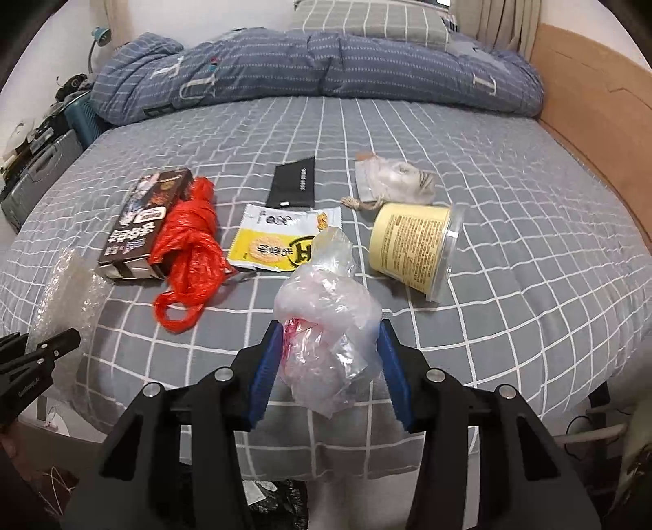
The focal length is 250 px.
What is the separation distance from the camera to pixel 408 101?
0.658 m

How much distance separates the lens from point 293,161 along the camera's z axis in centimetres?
36.5

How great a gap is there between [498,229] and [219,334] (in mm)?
345

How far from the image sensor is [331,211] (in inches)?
10.74

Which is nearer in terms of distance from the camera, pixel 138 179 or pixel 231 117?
pixel 138 179

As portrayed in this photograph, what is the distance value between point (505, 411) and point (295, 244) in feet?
0.750

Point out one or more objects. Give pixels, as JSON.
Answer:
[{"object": "clear plastic bag", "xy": [326, 318]}]

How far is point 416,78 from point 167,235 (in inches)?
30.80

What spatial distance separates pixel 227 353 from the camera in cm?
17.3

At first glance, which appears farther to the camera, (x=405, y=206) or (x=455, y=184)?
(x=455, y=184)

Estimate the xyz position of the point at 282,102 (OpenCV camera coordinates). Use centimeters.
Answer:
(-14.3, -47.2, 60.7)

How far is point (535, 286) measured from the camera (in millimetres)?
222

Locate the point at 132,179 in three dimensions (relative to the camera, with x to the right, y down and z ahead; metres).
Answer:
(-0.394, -0.171, 0.356)

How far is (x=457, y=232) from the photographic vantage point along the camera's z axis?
0.172 m

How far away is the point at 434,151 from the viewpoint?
1.339 ft

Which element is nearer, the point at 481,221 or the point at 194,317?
the point at 194,317

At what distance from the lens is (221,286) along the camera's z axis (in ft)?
0.706

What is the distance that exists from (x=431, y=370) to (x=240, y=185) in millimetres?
327
